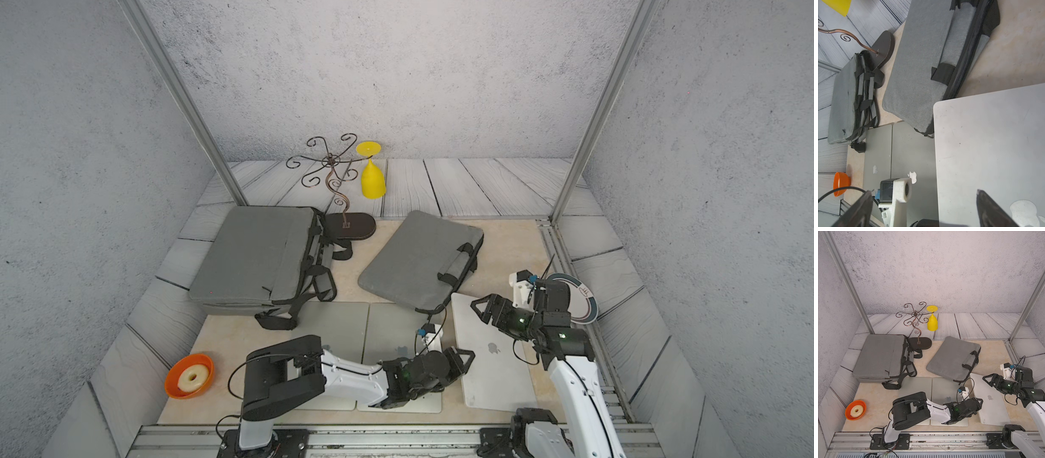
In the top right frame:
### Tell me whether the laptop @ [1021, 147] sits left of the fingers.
no

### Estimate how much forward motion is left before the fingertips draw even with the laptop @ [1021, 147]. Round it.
around 6 centimeters

